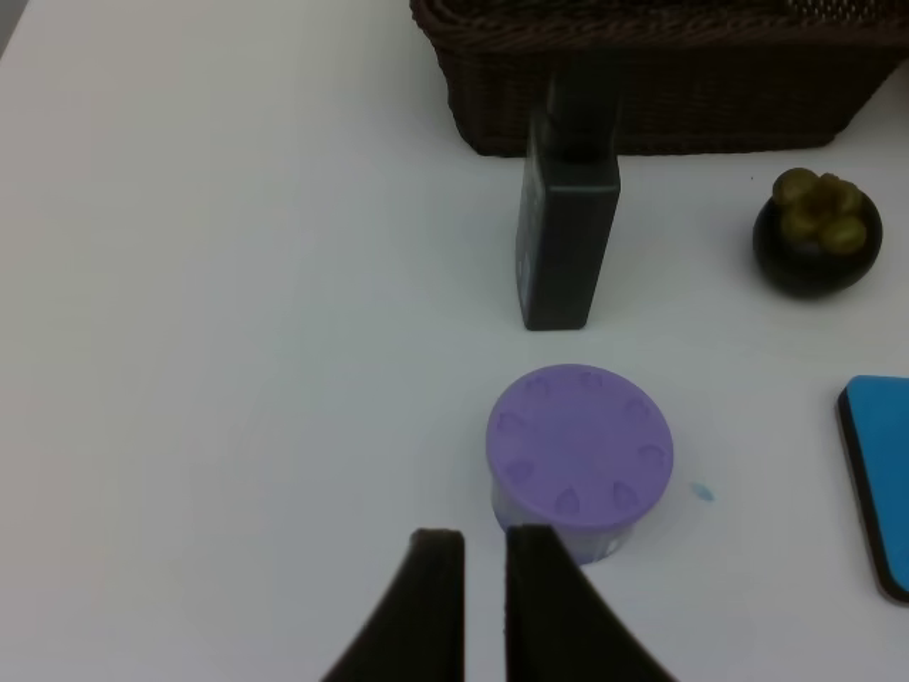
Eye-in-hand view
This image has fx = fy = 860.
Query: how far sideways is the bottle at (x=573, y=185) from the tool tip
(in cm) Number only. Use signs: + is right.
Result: +4.5
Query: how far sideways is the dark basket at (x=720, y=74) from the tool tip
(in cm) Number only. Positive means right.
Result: +13.7
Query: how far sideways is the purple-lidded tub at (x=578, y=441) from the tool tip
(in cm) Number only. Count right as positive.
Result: +4.5
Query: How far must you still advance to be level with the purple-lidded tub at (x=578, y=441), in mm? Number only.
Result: 206
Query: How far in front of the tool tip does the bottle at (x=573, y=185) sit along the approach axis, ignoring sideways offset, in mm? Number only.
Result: 263
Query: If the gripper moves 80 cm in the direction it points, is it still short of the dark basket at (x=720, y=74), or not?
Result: no
